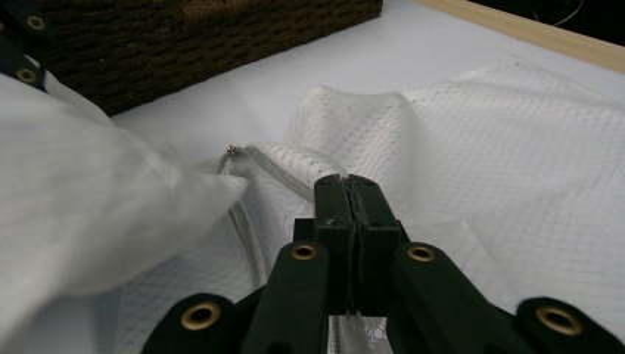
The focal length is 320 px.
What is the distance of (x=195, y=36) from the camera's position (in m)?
0.30

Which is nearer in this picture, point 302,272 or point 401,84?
point 302,272

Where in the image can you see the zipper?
[254, 158]

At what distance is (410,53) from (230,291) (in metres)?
0.28

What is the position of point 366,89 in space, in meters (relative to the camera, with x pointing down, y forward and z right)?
(-0.079, 0.290, 0.049)

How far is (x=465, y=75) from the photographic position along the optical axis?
0.28 m

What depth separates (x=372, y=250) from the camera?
7.6 centimetres

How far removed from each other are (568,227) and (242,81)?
0.29 m

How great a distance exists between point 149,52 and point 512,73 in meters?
0.32

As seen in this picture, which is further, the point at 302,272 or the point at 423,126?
the point at 423,126

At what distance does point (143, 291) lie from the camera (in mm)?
176

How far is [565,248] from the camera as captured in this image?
16.7cm

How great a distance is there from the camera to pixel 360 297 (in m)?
0.08

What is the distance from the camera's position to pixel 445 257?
68 mm

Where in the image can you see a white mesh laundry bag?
[501,148]

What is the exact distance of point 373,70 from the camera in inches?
12.27

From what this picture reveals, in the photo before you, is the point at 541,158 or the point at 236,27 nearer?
the point at 541,158

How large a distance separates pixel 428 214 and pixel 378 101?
99mm

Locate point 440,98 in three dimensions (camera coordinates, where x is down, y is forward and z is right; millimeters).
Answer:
(-65, 263, 105)
